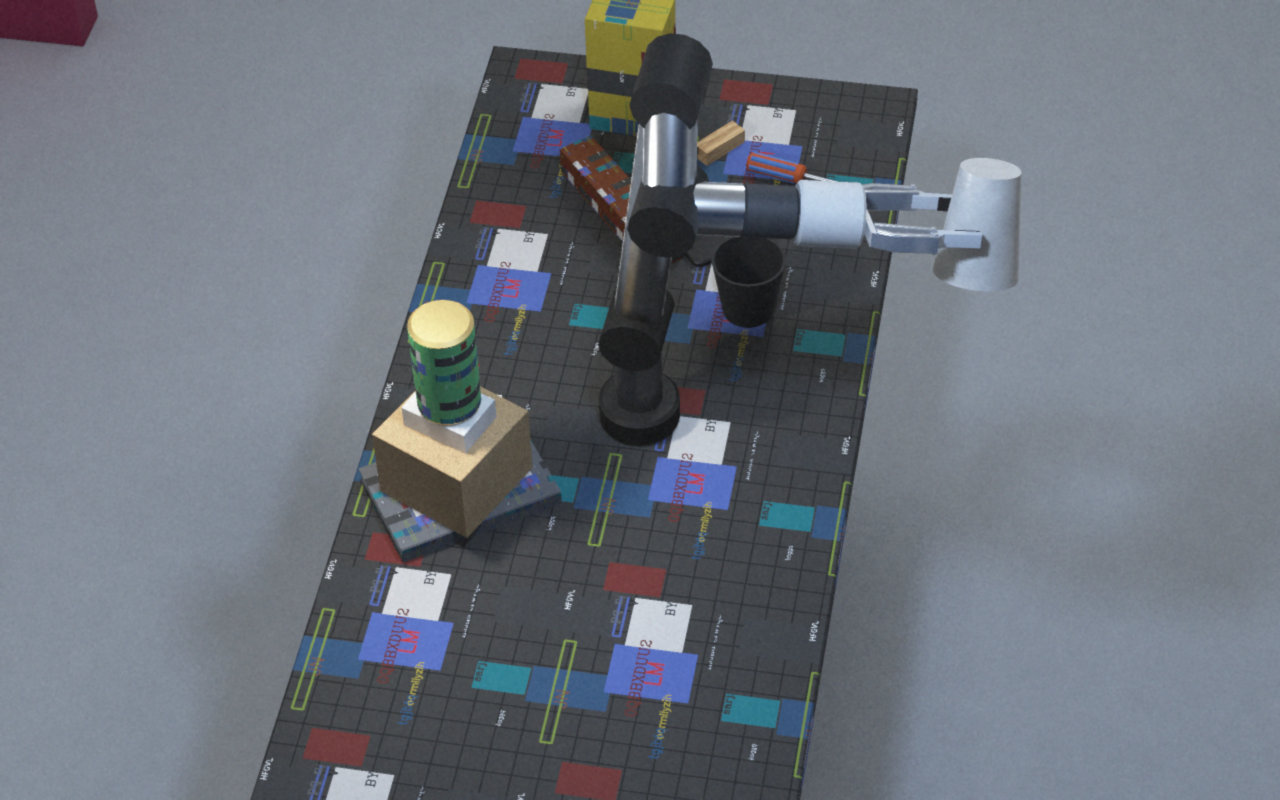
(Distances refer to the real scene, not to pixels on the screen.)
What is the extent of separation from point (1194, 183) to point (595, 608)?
1644 millimetres

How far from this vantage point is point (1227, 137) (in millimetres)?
4230

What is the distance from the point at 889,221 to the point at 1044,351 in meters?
0.772

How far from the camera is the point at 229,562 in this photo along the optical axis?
372.6cm

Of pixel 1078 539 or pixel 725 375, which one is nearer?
pixel 725 375

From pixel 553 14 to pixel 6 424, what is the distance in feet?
3.706

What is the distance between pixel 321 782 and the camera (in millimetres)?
2740

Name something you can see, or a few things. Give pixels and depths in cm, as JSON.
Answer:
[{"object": "can", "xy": [444, 362], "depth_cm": 278.4}, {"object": "cup", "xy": [990, 215], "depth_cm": 269.2}]

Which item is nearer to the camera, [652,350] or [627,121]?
[652,350]

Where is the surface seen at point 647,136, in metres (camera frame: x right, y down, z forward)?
(0.007, -0.251, 2.674)

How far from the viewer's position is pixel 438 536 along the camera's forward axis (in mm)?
2918

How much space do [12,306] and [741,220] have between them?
1.697 metres

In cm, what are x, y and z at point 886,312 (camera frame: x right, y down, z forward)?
(35.1, -12.5, 400.4)

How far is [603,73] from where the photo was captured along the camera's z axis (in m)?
3.285

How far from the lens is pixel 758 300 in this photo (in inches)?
121.70

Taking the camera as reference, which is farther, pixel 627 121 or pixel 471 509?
pixel 627 121

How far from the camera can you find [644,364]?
2928mm

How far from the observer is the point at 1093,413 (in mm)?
3867
